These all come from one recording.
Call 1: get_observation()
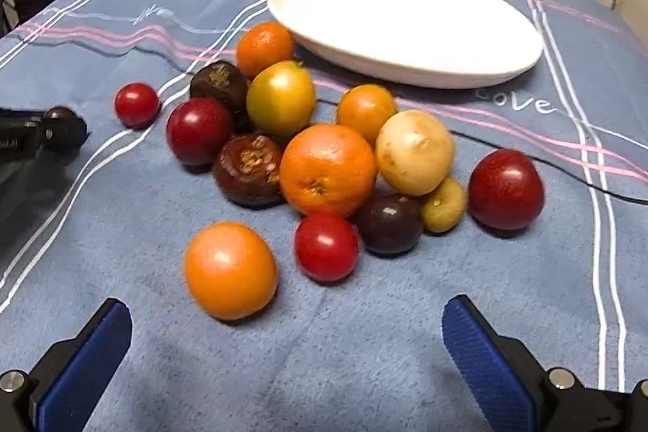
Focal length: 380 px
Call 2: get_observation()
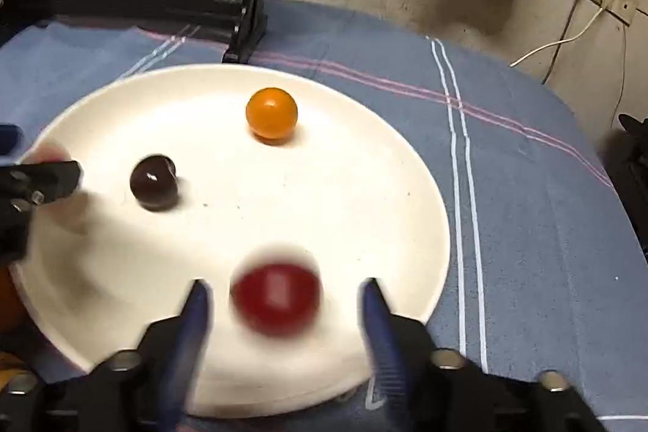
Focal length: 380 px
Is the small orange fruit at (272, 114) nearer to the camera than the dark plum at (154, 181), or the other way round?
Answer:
The dark plum
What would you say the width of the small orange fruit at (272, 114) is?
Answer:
1.4 inches
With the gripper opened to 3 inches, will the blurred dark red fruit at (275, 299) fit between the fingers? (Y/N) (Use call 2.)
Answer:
Y
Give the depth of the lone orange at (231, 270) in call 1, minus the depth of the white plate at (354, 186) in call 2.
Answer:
-4.4 inches
